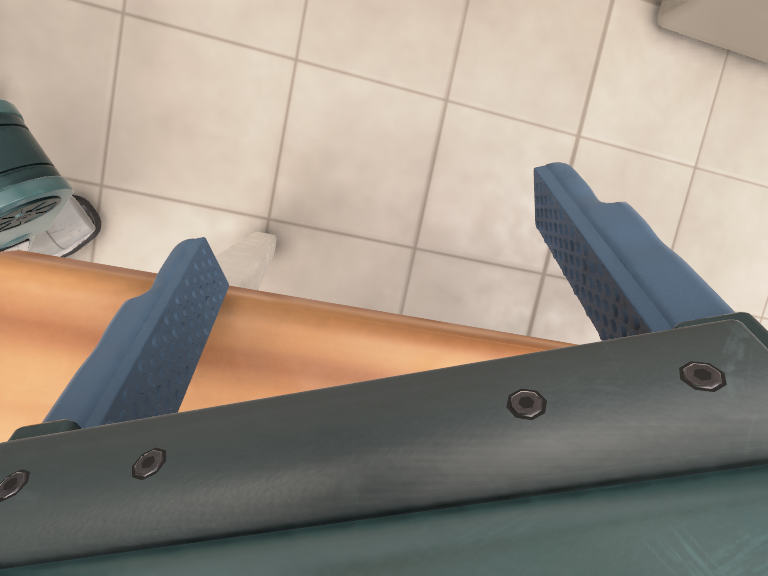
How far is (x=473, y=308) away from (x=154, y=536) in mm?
1008

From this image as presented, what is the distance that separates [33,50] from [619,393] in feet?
3.519

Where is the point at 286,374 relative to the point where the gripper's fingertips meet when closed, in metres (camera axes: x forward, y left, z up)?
(0.020, 0.031, -0.049)

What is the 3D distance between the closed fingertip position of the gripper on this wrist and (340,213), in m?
0.819

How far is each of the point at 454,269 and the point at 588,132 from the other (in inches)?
16.10

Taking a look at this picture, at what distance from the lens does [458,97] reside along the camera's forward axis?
95.9 centimetres

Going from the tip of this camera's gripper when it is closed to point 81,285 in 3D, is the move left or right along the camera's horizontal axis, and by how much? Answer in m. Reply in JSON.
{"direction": "left", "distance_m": 0.094}

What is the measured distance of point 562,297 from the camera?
1.073m

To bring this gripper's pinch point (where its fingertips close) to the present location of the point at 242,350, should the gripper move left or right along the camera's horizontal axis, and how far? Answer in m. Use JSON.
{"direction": "left", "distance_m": 0.045}

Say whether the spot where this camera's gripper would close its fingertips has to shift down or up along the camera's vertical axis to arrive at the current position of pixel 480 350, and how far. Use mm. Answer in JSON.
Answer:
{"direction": "down", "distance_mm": 42}

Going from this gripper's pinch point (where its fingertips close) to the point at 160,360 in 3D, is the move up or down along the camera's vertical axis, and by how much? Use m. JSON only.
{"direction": "down", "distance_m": 0.036}

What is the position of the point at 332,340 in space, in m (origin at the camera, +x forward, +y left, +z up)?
(0.172, 0.019, -0.019)

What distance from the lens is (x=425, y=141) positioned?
96.1cm

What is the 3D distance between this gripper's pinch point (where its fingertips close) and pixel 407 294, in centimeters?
85.8

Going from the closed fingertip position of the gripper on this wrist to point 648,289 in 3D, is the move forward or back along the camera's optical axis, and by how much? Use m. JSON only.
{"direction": "back", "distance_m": 0.063}

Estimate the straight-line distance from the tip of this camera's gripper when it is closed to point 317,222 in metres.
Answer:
0.817

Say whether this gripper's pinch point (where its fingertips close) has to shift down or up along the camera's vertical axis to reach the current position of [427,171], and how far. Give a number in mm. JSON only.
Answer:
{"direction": "up", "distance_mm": 219}

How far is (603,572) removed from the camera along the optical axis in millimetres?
42

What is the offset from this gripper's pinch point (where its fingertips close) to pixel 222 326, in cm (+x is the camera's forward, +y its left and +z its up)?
(1.3, 5.1, -3.2)

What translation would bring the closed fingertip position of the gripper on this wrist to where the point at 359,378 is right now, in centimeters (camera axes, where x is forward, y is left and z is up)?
(2.5, 0.5, -5.2)
